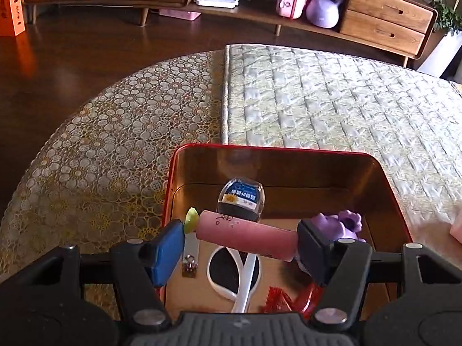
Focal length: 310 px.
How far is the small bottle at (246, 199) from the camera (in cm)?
26.9
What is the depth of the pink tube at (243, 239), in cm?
15.0
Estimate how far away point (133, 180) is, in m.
0.296
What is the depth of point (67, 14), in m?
1.732
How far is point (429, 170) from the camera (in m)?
0.359
